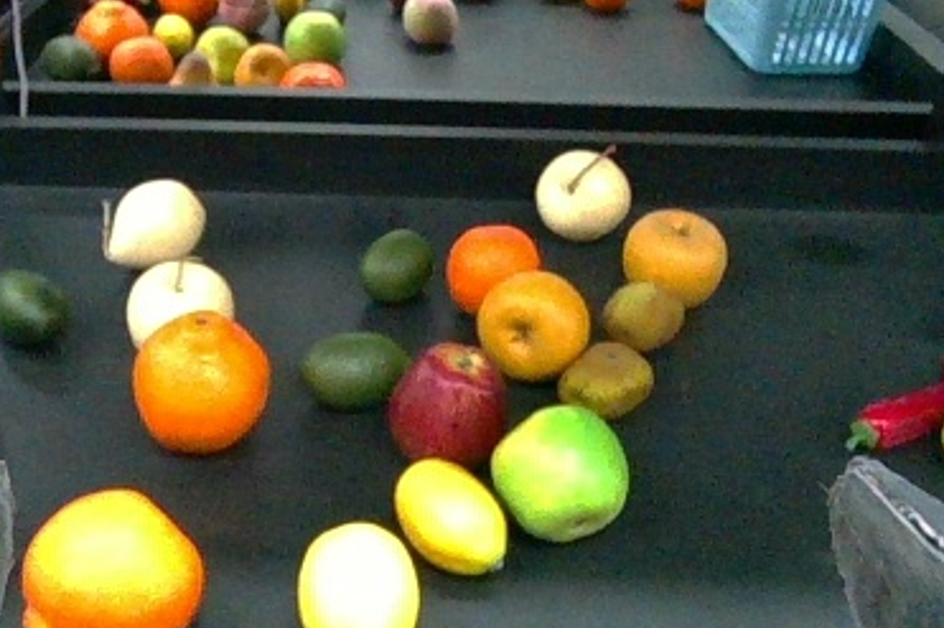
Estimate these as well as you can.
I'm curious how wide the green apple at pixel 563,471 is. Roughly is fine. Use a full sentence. The green apple at pixel 563,471 is roughly 8 cm across.
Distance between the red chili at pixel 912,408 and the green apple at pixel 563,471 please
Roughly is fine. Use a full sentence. Between the red chili at pixel 912,408 and the green apple at pixel 563,471, the distance is 30 cm.
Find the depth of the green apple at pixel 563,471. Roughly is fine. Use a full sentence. The camera sees the green apple at pixel 563,471 at a depth of 62 cm.
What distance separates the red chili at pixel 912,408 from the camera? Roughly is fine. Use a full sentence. Measured from the camera, the red chili at pixel 912,408 is 73 cm away.
